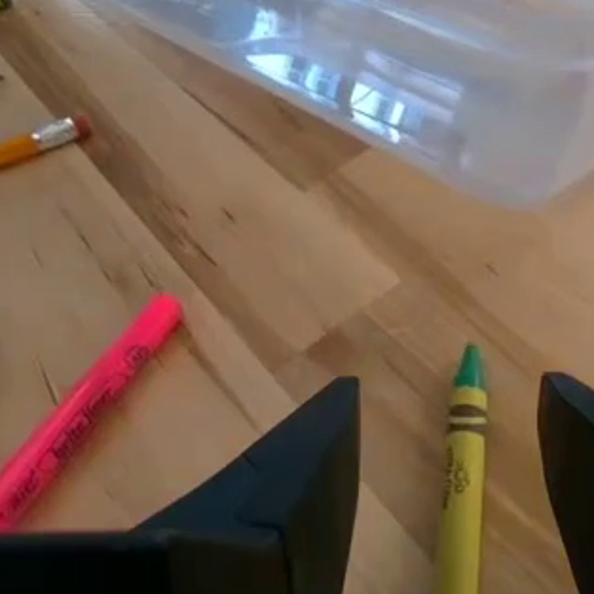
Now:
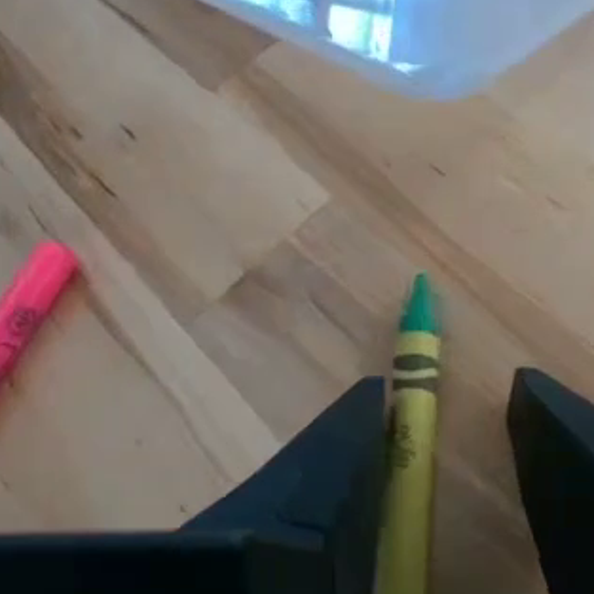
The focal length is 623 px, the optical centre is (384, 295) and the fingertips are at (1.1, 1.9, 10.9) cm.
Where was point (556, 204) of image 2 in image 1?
[584, 299]
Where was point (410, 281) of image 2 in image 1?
[463, 349]
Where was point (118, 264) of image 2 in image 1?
[215, 318]
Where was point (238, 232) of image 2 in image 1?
[320, 301]
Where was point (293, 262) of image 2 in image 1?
[367, 329]
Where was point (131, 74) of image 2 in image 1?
[232, 170]
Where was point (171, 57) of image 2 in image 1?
[267, 161]
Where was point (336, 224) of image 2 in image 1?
[405, 302]
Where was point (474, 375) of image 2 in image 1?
[519, 428]
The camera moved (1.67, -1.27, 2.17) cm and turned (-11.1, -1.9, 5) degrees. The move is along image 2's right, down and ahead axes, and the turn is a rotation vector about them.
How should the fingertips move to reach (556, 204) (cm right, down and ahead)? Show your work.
Same point in image 1: (584, 299)
Lens distortion: small
Corrected for the turn = (584, 299) rotated by (11.1, 1.9, -5) degrees = (606, 157)
Shift in x = 606 - 556 = 50 px
Pixels from centre = 606 - 384 = 222 px
Depth = (focal length × move right - pixels from centre × move ahead) / shift = (623 × 1.67 - 222 × 2.17) / 50 = (1040.41 - 481.74) / 50 = 558.67 / 50 = 11.2 cm
Right of the camera = (x - centre x) × depth / focal length = (556 - 384) × 11.2 / 623 = 3.1 cm
Down from the camera = (y - centre y) × depth / focal length = (204 - 295) × 11.2 / 623 = -1.6 cm
Offset = (right, down, depth) - fingertips = (3.1, -1.6, 11.2) - (1.1, 1.9, 10.9) = (2.0, -3.5, 0.3) cm
Between the fingers? no
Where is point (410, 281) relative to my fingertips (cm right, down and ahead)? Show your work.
Same point in image 1: (463, 349)
Lens distortion: small
Corrected for the turn = (463, 349) rotated by (11.1, 1.9, -5) degrees = (484, 220)
Shift in x = 484 - 410 = 74 px
Pixels from centre = 484 - 384 = 100 px
Depth = (focal length × move right - pixels from centre × move ahead) / shift = (623 × 1.67 - 100 × 2.17) / 74 = (1040.41 - 217) / 74 = 823.41 / 74 = 11.1 cm
Right of the camera = (x - centre x) × depth / focal length = (410 - 384) × 11.1 / 623 = 0.5 cm
Down from the camera = (y - centre y) × depth / focal length = (281 - 295) × 11.1 / 623 = -0.2 cm
Offset = (right, down, depth) - fingertips = (0.5, -0.2, 11.1) - (1.1, 1.9, 10.9) = (-0.6, -2.1, 0.2) cm
Between the fingers? no
